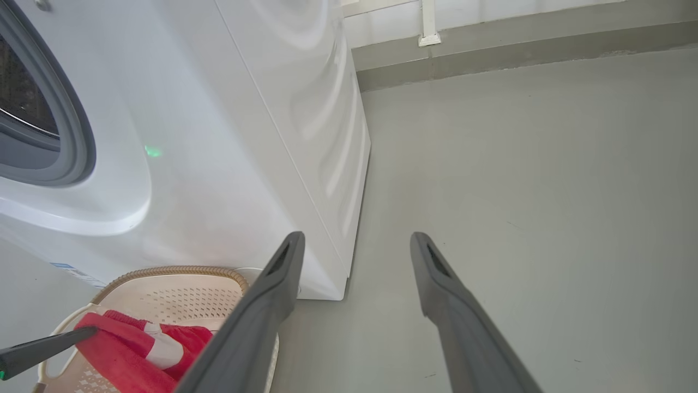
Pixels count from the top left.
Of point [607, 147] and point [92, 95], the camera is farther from point [607, 147].
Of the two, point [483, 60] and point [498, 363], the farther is point [483, 60].
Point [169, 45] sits sixteen centimetres from the camera.
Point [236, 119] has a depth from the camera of twenty centimetres.
